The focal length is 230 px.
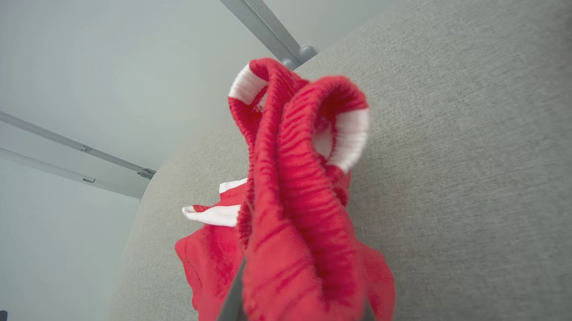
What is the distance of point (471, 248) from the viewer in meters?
0.124

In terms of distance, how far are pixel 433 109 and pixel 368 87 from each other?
6.9cm

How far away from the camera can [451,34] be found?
18.9 cm

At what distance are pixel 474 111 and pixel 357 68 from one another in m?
0.127

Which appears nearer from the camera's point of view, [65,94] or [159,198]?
[159,198]

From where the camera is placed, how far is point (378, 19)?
0.274 meters

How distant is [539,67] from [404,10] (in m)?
0.158

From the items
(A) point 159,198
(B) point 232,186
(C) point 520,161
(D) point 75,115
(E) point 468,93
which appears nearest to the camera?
(C) point 520,161

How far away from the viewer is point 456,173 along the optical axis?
14.4cm

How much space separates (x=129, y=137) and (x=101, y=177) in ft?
0.904

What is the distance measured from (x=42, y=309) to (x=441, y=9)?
1.173 m

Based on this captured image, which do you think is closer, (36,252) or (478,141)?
(478,141)

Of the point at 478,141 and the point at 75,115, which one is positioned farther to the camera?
the point at 75,115

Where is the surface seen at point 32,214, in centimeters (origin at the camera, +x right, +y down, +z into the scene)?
(-83.7, 17.7, 71.3)

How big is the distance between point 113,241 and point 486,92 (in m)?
1.135

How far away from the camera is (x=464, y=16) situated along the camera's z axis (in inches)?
7.43

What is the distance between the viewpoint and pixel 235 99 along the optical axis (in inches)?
4.37

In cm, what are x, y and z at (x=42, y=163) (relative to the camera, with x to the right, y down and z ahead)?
(-91.1, 1.0, 81.8)

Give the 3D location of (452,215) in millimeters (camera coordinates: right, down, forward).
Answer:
(101, 33, 136)

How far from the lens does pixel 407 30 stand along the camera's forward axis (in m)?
0.226

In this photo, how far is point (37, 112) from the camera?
33.94 inches

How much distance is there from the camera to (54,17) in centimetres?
55.1

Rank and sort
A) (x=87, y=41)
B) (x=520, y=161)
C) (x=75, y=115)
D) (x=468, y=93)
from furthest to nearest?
(x=75, y=115)
(x=87, y=41)
(x=468, y=93)
(x=520, y=161)
